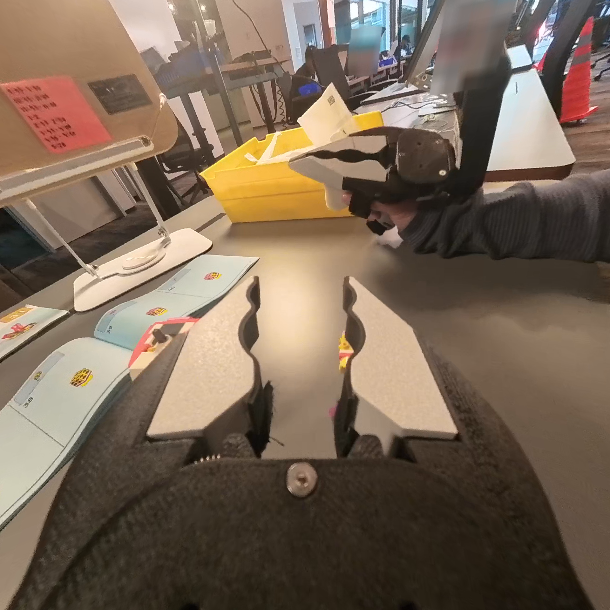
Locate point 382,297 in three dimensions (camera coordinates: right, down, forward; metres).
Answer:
(0.081, -0.008, 0.265)

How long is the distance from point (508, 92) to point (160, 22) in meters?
5.652

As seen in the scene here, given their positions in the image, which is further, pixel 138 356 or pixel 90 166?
pixel 90 166

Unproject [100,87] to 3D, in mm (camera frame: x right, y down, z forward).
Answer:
(-289, -308, 362)

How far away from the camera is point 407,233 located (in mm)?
292

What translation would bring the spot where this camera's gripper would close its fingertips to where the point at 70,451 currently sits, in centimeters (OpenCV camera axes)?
(-18.5, 13.1, 5.0)

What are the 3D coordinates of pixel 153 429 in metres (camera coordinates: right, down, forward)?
(-0.037, 0.030, 0.062)

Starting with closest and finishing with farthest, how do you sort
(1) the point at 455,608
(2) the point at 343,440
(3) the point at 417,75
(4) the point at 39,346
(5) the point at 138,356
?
(1) the point at 455,608 → (5) the point at 138,356 → (2) the point at 343,440 → (4) the point at 39,346 → (3) the point at 417,75

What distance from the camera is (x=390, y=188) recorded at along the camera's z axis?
0.800 ft

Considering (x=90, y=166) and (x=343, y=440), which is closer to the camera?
(x=343, y=440)

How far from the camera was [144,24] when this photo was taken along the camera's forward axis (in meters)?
3.797

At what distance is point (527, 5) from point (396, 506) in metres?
4.450

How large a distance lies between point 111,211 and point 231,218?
4.069 meters

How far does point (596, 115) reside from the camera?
244.7cm

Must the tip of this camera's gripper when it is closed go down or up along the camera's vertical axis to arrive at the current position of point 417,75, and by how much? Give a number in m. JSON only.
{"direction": "up", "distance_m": 0.699}

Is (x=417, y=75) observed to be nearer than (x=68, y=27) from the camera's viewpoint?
No

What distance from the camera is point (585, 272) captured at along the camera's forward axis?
0.233 metres

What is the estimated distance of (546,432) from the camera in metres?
0.149

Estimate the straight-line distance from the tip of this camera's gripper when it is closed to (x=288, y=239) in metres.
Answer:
0.275

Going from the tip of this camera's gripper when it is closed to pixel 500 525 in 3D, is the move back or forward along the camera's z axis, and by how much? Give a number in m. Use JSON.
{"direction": "back", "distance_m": 0.106}

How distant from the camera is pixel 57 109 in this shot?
33.5 cm

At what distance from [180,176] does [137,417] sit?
521.6 centimetres

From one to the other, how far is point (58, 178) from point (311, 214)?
1.148 ft

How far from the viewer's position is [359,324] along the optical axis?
0.099 meters

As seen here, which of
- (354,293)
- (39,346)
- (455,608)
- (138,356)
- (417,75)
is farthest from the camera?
(417,75)

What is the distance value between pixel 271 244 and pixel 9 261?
414.1 cm

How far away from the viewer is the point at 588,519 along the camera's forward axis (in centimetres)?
12.1
